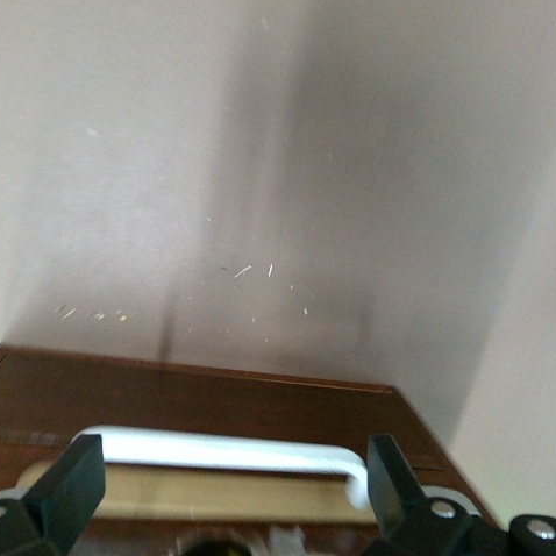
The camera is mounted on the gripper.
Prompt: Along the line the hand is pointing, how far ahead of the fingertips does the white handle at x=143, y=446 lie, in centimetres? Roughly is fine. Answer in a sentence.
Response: For the fingertips to be even with the white handle at x=143, y=446, the arm must advance 8 cm.

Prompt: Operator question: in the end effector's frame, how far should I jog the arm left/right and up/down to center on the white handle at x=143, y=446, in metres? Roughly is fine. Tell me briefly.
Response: The gripper should go 0.06 m left and 0.03 m down.

